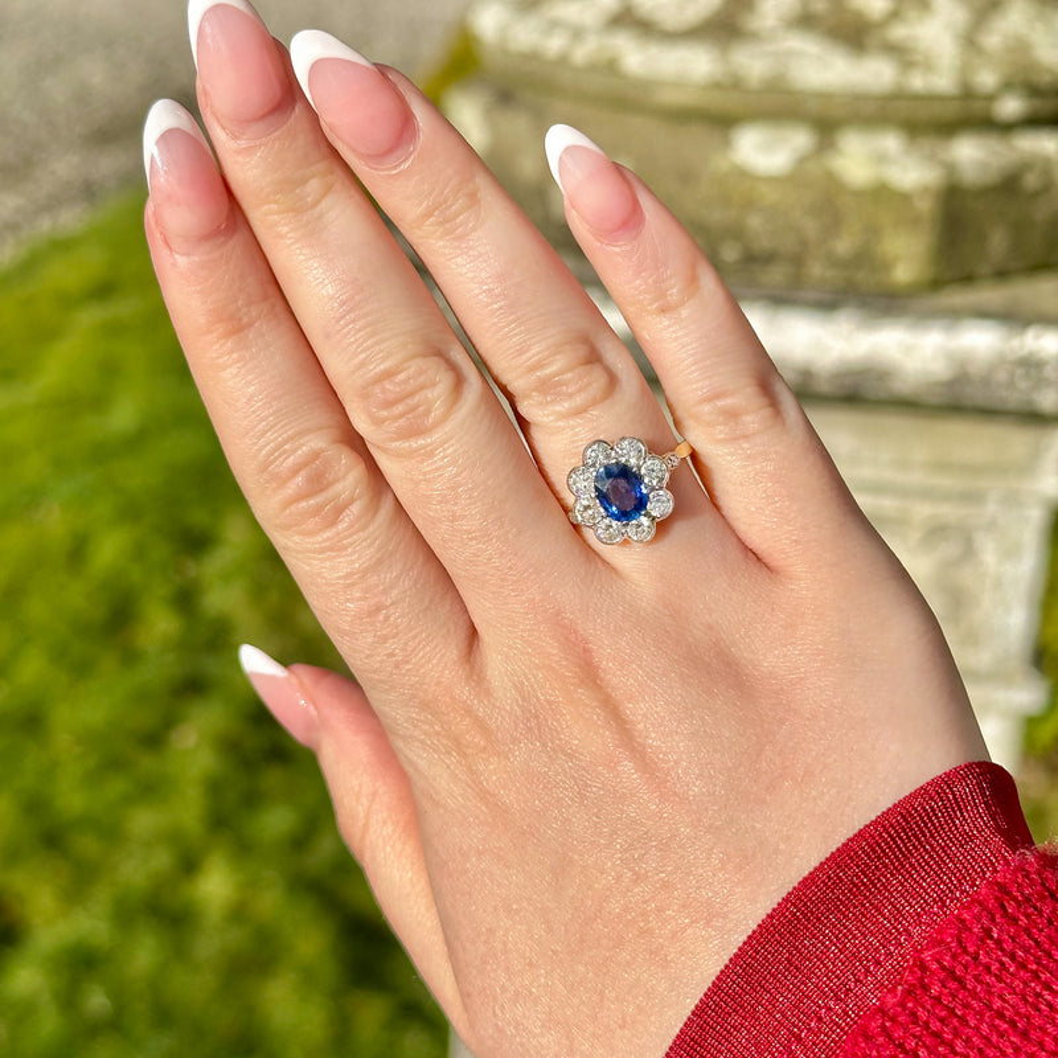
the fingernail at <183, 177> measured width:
0.9 cm
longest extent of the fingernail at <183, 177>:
1.9 cm
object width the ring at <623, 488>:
1.8 cm
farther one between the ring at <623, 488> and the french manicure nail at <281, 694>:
The french manicure nail
